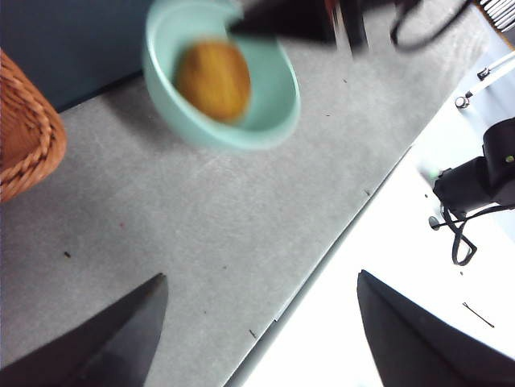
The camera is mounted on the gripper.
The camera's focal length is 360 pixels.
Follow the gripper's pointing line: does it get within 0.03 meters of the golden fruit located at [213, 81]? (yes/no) No.
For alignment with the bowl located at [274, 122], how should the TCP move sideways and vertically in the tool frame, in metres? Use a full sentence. To aim the arm at the bowl located at [274, 122], jog it 0.01 meters to the right and 0.02 meters up.
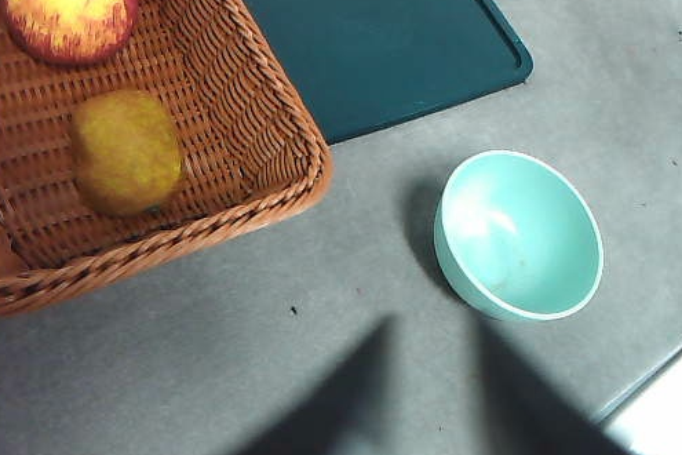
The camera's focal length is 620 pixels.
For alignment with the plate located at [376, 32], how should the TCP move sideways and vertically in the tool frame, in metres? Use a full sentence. To aim the arm at the plate, jog it 0.05 meters to the left and 0.00 meters up.
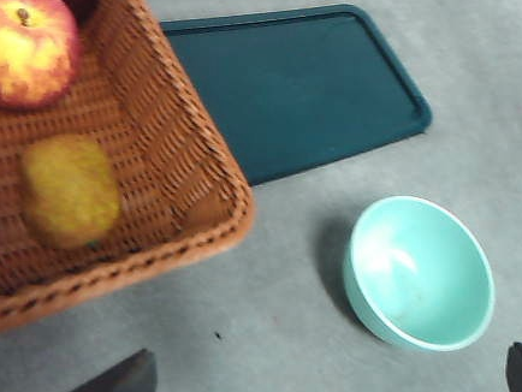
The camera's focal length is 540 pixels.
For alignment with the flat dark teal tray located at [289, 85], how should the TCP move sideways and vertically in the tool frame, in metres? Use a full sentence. To aim the arm at the flat dark teal tray, jog it 0.04 meters to the left and 0.02 meters up.
